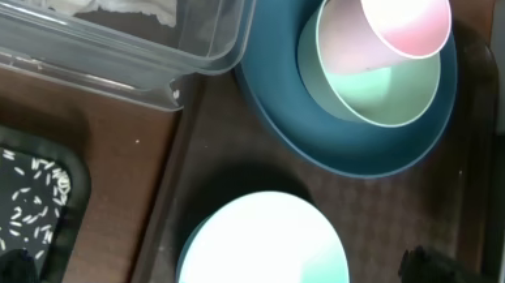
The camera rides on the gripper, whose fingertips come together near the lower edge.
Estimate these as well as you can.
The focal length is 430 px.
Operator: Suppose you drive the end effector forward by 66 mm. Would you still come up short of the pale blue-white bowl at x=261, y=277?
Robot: yes
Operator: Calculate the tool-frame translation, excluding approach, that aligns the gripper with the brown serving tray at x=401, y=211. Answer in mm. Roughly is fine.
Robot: To center the brown serving tray at x=401, y=211 on the tool axis, the gripper moves 161 mm right and 162 mm down.
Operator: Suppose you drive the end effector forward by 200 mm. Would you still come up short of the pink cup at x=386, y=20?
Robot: yes
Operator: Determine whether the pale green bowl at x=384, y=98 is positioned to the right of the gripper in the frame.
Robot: yes
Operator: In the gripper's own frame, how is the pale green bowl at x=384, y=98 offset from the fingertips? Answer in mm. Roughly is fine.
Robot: The fingertips will meet the pale green bowl at x=384, y=98 after a gripper-frame move of 137 mm right, 64 mm down and 249 mm forward.
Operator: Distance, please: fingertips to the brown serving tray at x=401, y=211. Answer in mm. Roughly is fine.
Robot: Straight-line range from the fingertips to the brown serving tray at x=401, y=211: 322 mm.
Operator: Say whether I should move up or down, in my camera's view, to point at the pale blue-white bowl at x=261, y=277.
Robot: In the camera picture, the vertical way to aim at the pale blue-white bowl at x=261, y=277 is down.
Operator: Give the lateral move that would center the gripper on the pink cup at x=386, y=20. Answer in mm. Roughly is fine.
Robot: Centering the tool tip on the pink cup at x=386, y=20 calls for a sideways translation of 123 mm right.
